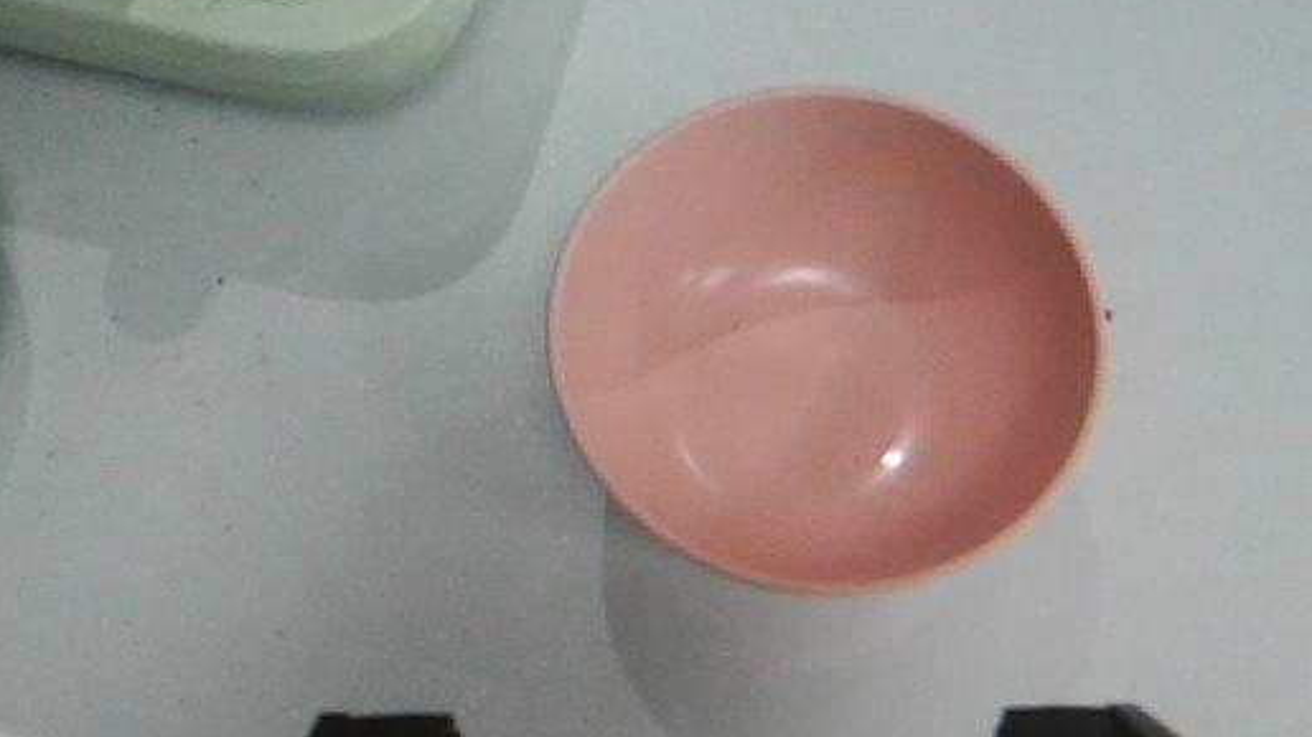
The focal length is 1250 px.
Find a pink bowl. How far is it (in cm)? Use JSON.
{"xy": [830, 336], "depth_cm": 35.9}
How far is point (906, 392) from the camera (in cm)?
35.2
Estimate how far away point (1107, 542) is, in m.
0.354
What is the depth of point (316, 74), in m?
0.332
